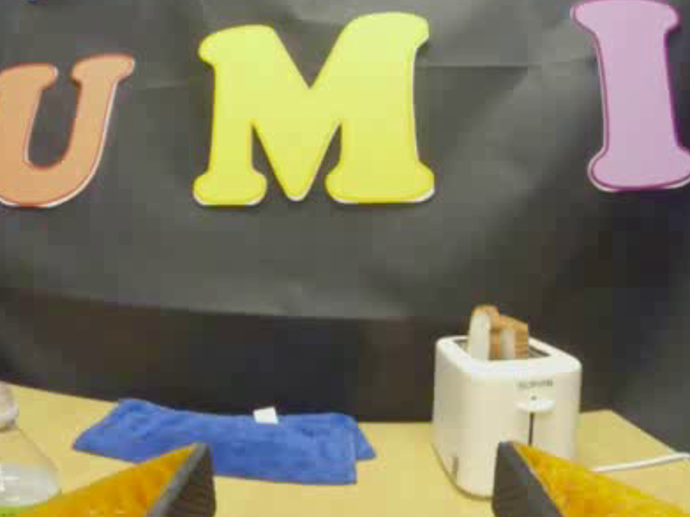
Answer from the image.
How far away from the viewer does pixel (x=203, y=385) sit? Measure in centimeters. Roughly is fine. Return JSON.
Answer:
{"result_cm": 85}
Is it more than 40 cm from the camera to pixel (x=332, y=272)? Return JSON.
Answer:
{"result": true}
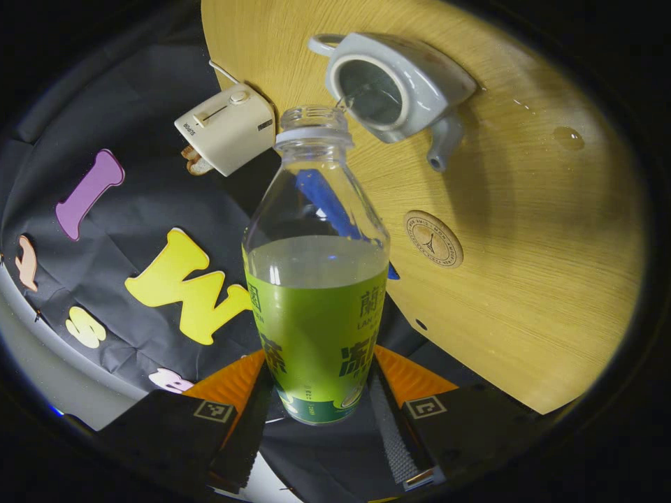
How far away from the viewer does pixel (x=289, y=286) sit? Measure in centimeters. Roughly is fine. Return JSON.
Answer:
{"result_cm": 7}
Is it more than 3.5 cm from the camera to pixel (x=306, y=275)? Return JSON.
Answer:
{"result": true}
